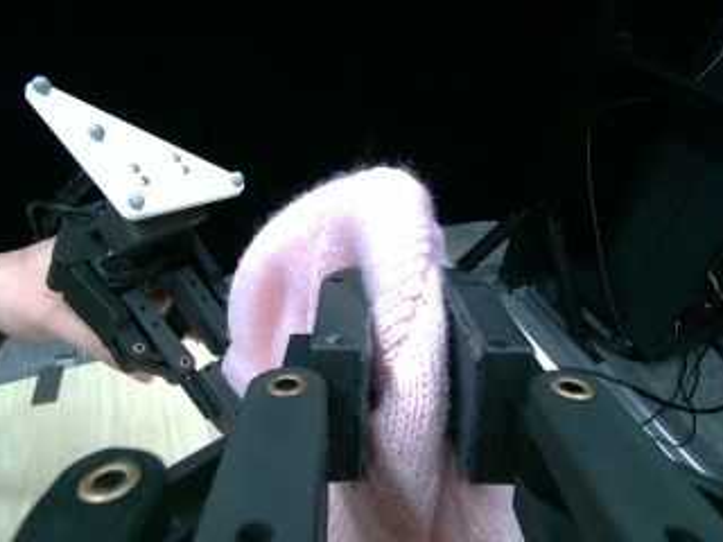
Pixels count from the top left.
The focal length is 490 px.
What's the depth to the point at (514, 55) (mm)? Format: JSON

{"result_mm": 1292}

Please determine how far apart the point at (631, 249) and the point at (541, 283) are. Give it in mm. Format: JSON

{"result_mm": 342}

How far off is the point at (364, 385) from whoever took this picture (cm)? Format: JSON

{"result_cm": 7.7}

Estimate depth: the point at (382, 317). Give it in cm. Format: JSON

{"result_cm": 8.7}

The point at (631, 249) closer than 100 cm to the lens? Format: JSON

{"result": false}

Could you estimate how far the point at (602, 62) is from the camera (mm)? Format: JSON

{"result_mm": 1181}

